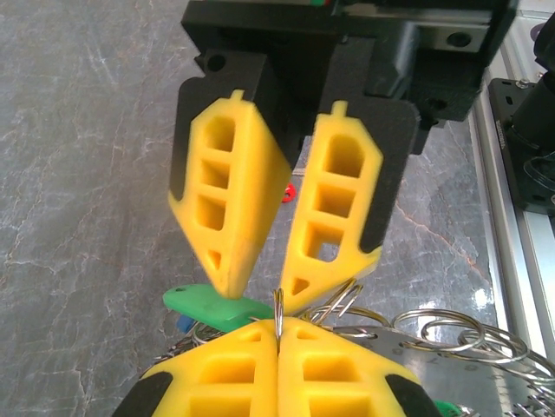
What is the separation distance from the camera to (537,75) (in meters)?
0.438

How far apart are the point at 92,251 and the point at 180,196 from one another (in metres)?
0.211

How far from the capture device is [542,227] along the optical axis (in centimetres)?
30.3

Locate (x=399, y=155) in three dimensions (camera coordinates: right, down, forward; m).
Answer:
(0.032, -0.013, 0.086)

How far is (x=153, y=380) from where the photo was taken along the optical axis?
62mm

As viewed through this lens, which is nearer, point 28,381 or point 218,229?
point 218,229

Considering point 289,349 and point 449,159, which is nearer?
point 289,349

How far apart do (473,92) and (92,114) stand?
38.7 cm

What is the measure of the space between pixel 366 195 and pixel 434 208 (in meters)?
0.255

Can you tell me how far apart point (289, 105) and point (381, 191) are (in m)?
0.057

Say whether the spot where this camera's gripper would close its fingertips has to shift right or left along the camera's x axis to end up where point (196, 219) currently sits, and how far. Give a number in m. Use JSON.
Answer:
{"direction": "left", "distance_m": 0.026}

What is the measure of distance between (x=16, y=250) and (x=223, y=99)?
27.2 cm

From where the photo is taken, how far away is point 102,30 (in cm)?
48.4

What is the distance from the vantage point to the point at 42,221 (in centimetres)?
29.5

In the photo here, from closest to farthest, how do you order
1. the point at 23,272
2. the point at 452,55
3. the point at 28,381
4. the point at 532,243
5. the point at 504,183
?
1. the point at 452,55
2. the point at 28,381
3. the point at 23,272
4. the point at 532,243
5. the point at 504,183

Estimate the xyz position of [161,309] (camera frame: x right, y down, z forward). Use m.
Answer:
(-0.083, 0.074, 0.252)

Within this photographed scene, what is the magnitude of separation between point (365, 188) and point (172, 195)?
6.1 cm

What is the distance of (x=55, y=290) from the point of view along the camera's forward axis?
25.9 centimetres

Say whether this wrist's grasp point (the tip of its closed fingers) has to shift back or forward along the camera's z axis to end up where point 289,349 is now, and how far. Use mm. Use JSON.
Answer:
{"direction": "back", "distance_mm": 21}

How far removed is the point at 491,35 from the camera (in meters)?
0.092

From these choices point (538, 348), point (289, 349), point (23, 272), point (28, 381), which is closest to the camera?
point (289, 349)

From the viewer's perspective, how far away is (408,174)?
0.335m

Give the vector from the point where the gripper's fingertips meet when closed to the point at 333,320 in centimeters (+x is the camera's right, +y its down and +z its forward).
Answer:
(4.3, 4.6, 15.4)

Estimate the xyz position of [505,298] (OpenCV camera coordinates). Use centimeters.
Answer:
(18.1, 7.0, 26.4)

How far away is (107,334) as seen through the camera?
9.51 inches

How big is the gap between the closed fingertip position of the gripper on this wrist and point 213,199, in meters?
0.044

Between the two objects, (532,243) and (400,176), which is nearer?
(400,176)
